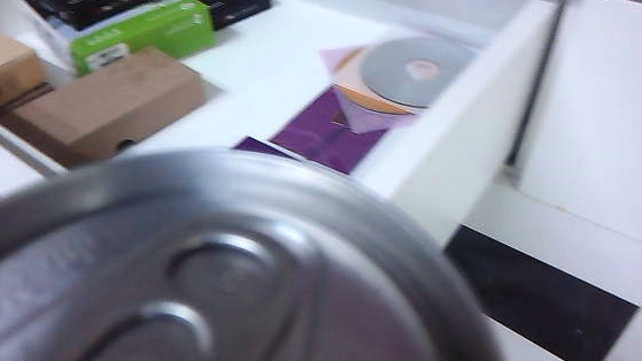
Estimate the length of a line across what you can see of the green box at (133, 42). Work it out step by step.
True size ≈ 14.7 cm
Opposite edges: (74, 66), (209, 13)
Size in the image = √((209 − 74)² + (66 − 13)²) = 145 px
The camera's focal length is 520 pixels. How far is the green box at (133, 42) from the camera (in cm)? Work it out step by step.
Depth = focal length × true size / size in the image = 520 × 14.7 / 145 = 52.7 cm
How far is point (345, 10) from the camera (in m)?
0.611
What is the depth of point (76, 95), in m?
0.458
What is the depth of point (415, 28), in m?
0.568
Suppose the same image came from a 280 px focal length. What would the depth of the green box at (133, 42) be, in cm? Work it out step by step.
Depth = focal length × true size / size in the image = 280 × 14.7 / 145 = 28.4 cm
